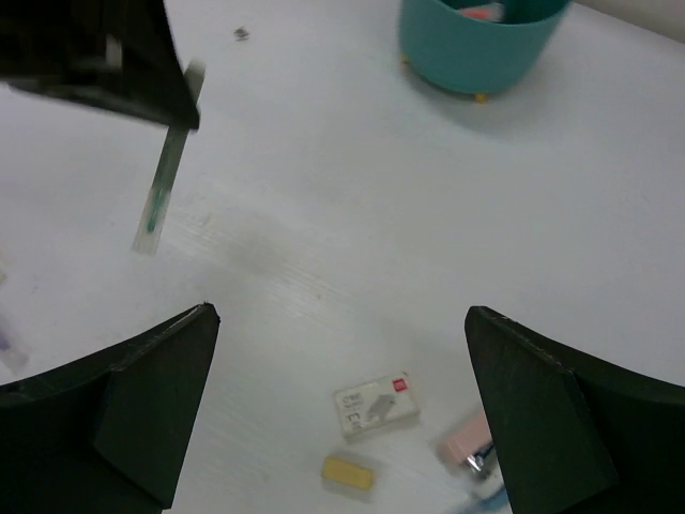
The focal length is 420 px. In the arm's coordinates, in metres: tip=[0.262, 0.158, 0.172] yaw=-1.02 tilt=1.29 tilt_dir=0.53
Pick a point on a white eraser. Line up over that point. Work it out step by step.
White eraser: pixel (375, 405)
Where the gripper would land: (326, 384)
Gap right in the picture: about 0.033 m
Gap up in the picture: about -0.015 m
Picture right, in the arm's axes = (cos(yaw), sin(yaw)) = (cos(-1.02), sin(-1.02)) = (0.523, -0.852)
Picture up, in the arm's axes = (-sin(yaw), cos(yaw)) = (0.852, 0.523)
Move = gap right * picture right + gap up * picture up = 0.033 * (0.523, -0.852) + (-0.015) * (0.852, 0.523) = (0.004, -0.036) m
Target = tip + move = (0.262, 0.158) + (0.004, -0.036) = (0.266, 0.122) m
Distance to move = sqrt(0.004^2 + (-0.036)^2) = 0.036 m
Lined up before moving (within 0.02 m)? 0.036 >= 0.02, so no
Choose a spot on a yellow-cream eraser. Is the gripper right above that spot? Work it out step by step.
Yellow-cream eraser: pixel (349, 473)
Where the gripper would land: (326, 384)
Gap right in the picture: about 0.014 m
Gap up in the picture: about -0.057 m
Picture right, in the arm's axes = (cos(yaw), sin(yaw)) = (cos(-1.02), sin(-1.02)) = (0.523, -0.852)
Picture up, in the arm's axes = (-sin(yaw), cos(yaw)) = (0.852, 0.523)
Move = gap right * picture right + gap up * picture up = 0.014 * (0.523, -0.852) + (-0.057) * (0.852, 0.523) = (-0.041, -0.042) m
Target = tip + move = (0.262, 0.158) + (-0.041, -0.042) = (0.221, 0.116) m
Distance to move = sqrt((-0.041)^2 + (-0.042)^2) = 0.059 m
Lined up (within 0.02 m)? 0.059 >= 0.02, so no
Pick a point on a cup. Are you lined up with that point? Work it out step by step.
Cup: pixel (482, 48)
Where the gripper would land: (326, 384)
Gap right in the picture: about 0.127 m
Gap up in the picture: about 0.267 m
Picture right, in the arm's axes = (cos(yaw), sin(yaw)) = (cos(-1.02), sin(-1.02)) = (0.523, -0.852)
Picture up, in the arm's axes = (-sin(yaw), cos(yaw)) = (0.852, 0.523)
Move = gap right * picture right + gap up * picture up = 0.127 * (0.523, -0.852) + 0.267 * (0.852, 0.523) = (0.294, 0.031) m
Target = tip + move = (0.262, 0.158) + (0.294, 0.031) = (0.556, 0.189) m
Distance to move = sqrt(0.294^2 + 0.031^2) = 0.296 m
Lined up (within 0.02 m)? 0.296 >= 0.02, so no
